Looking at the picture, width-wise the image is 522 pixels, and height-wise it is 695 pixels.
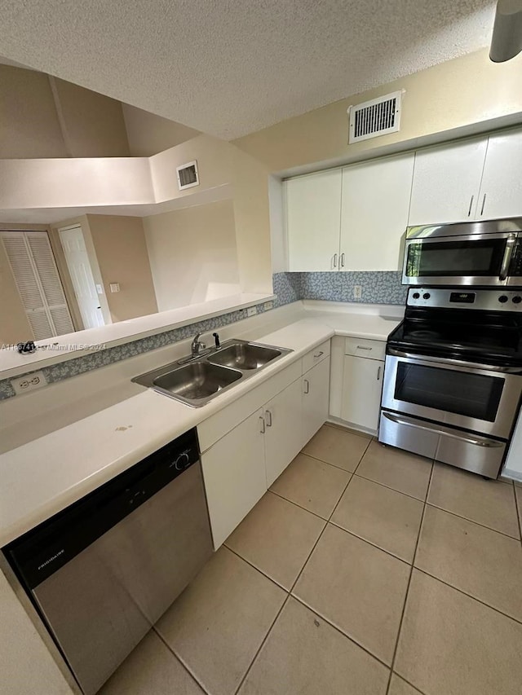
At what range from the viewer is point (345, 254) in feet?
7.02

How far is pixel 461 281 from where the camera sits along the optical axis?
1.76 metres

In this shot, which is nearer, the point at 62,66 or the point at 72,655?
the point at 72,655

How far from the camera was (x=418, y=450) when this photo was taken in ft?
6.64

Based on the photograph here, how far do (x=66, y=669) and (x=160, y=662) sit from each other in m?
0.39

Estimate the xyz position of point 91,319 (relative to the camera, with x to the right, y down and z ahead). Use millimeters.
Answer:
(-2720, -446, 4480)

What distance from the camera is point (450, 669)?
1.07 meters

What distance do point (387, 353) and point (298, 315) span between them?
38.8 inches

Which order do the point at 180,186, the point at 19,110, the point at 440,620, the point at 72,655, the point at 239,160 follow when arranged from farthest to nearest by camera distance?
the point at 19,110 → the point at 180,186 → the point at 239,160 → the point at 440,620 → the point at 72,655

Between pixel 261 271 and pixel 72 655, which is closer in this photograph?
pixel 72 655

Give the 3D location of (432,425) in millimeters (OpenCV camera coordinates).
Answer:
(1185, 540, 1924)

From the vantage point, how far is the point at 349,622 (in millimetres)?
1219

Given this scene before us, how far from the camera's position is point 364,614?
1.24 metres

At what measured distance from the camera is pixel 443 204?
5.57 ft

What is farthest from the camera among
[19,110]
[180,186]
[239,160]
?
[19,110]

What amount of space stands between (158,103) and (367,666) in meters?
2.97

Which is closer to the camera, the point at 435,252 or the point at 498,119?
the point at 498,119

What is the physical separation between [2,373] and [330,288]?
2.41 m

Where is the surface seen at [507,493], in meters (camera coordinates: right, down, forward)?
(1.56, 0.92, 1.76)

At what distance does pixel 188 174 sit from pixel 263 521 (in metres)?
2.90

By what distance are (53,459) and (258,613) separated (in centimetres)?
113

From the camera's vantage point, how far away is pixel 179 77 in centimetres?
145

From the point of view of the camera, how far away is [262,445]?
163 centimetres
